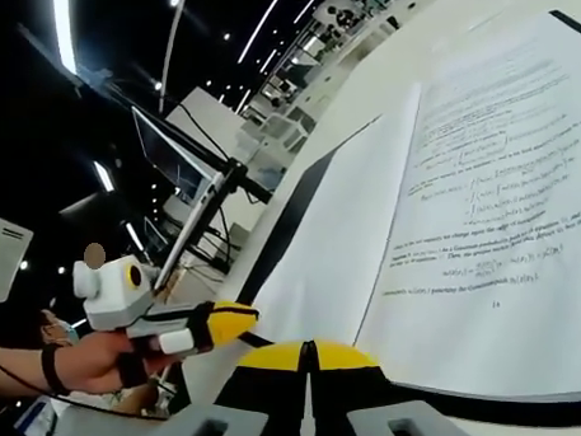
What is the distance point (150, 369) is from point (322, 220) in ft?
0.84

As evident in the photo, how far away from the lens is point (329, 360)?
87mm

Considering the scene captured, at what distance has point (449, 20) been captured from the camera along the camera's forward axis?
1.125 ft

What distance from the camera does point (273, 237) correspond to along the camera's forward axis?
42.0 centimetres

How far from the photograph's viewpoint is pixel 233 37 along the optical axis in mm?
4163

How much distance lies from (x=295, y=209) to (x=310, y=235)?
0.12 m

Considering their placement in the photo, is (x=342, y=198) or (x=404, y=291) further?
(x=342, y=198)

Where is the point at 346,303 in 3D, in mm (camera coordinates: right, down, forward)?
(35, 53, 160)

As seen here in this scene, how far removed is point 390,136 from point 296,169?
1.143 feet

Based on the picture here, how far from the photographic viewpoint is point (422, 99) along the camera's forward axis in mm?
234

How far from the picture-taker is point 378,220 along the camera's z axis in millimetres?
186

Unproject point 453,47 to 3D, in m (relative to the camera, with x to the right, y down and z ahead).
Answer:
(0.218, -0.237, 0.263)

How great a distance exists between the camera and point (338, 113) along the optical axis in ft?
1.95

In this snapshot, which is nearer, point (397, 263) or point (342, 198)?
point (397, 263)

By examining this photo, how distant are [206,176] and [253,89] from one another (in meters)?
5.29

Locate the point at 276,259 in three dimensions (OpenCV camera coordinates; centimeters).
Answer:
(-1.8, 5.4, 34.5)

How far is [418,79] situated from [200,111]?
15.724 ft

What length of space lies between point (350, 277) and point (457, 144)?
117mm

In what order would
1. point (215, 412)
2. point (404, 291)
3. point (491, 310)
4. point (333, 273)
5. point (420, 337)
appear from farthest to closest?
point (333, 273), point (404, 291), point (420, 337), point (491, 310), point (215, 412)

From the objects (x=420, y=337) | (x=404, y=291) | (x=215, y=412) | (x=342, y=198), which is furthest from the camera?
(x=342, y=198)

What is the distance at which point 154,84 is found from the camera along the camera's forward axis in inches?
132.23

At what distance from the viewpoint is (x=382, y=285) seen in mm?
142

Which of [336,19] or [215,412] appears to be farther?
[336,19]
